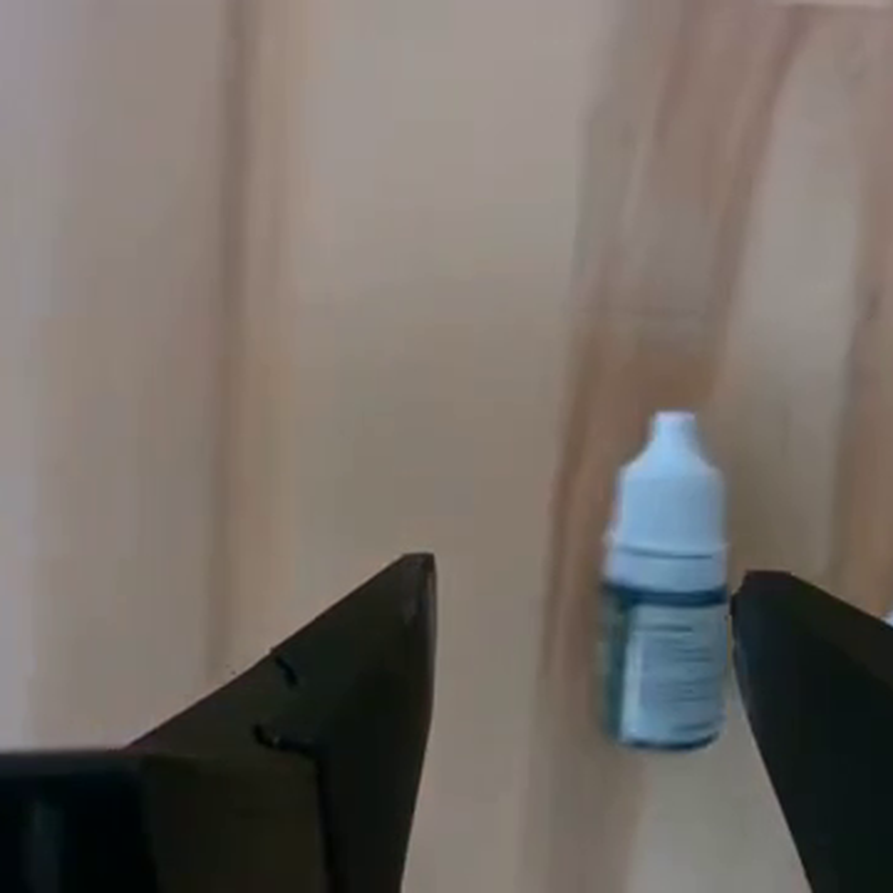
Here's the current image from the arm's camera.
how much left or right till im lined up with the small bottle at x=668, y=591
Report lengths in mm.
11 millimeters to the right
